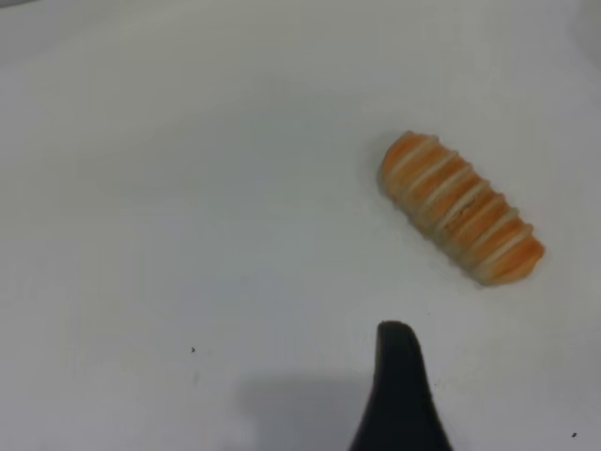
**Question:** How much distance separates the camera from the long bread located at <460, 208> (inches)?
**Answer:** Roughly 17.6 inches

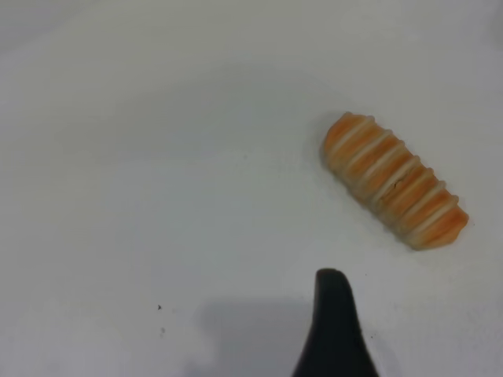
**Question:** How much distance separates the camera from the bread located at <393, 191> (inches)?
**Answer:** Roughly 16.5 inches

